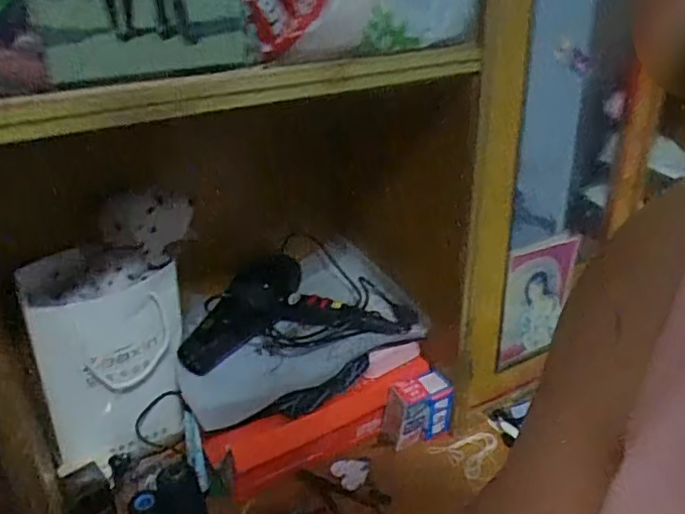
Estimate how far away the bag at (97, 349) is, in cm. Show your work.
Opposite edges: (70, 248), (68, 473)
Physical span ≈ 29.1 cm
Span in the image = √((70 - 68)² + (473 - 248)²) = 225 px
Focal length ≈ 590 px
Depth = focal length · physical span / span in the image = 590 · 29.1 / 225 = 76.3 cm
